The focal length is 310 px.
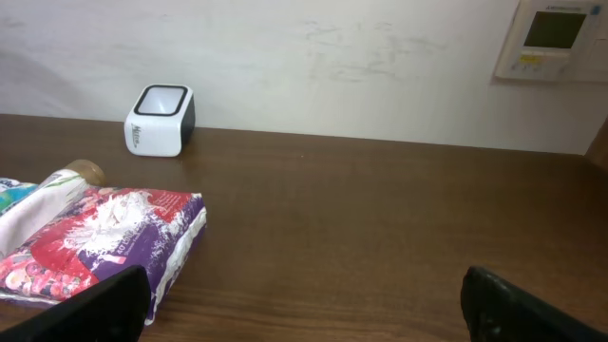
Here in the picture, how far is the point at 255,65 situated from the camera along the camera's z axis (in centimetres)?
56.9

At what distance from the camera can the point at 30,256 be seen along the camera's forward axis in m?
0.239

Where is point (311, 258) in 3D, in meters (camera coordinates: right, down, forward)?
(0.011, 0.096, 0.332)

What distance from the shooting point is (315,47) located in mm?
550

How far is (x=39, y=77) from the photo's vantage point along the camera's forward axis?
598mm

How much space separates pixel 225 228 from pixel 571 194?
53.6 cm

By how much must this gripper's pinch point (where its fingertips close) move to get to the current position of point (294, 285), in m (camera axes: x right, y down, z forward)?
(-0.007, 0.077, 0.204)

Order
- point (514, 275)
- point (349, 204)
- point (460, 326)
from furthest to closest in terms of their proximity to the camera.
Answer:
1. point (349, 204)
2. point (514, 275)
3. point (460, 326)

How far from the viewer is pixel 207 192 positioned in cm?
43.0

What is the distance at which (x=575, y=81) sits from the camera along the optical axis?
555mm

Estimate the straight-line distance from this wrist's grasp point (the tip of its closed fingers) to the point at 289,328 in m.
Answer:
0.193

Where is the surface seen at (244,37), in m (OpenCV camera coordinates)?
(-0.101, -0.235, 0.547)

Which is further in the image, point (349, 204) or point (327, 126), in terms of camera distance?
point (327, 126)

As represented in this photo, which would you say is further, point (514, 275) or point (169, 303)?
point (514, 275)

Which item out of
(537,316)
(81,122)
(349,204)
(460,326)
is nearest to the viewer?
(537,316)

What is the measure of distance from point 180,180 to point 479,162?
0.519 meters

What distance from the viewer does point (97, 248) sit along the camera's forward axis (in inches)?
9.70

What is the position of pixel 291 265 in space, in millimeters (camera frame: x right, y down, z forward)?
(-10, 100, 322)

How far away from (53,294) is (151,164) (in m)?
0.284

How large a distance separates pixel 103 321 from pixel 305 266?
260 millimetres

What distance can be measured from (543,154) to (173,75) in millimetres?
754

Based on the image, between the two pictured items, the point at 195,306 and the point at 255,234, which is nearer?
the point at 195,306

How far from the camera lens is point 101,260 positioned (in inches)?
9.41

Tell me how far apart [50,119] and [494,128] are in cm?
89.7

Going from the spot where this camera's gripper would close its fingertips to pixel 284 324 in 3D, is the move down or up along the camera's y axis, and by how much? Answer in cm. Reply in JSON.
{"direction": "down", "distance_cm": 9.8}

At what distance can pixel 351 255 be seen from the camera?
0.340m

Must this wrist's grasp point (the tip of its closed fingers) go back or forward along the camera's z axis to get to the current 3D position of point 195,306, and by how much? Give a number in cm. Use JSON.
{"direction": "forward", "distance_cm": 17.8}
